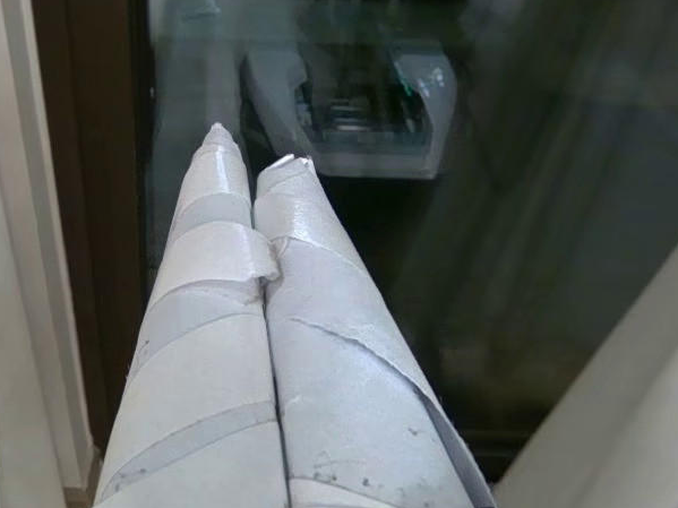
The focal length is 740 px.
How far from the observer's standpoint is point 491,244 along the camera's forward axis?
1.032 m

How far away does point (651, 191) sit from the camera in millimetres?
996

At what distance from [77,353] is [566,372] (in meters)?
0.756

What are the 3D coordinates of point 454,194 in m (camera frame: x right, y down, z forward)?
(0.138, -0.075, 0.962)

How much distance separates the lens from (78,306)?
993mm

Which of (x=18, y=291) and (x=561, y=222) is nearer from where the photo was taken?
(x=18, y=291)

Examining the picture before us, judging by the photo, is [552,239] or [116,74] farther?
[552,239]

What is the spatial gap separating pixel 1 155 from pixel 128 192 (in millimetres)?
200

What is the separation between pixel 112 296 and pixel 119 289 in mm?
21

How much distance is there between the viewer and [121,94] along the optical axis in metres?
0.766

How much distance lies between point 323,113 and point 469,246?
0.972ft

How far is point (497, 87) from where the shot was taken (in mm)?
865

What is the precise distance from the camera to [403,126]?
34.75 inches

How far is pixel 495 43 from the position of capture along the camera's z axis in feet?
2.710

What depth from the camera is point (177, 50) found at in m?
0.775

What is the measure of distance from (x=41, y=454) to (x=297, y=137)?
541mm

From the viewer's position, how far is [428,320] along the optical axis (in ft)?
3.678

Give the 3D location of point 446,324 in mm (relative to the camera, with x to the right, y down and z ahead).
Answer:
(150, 103, 1133)

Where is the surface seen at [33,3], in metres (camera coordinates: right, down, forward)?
(-0.305, -0.253, 0.689)

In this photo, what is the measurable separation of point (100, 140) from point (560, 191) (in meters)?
0.569
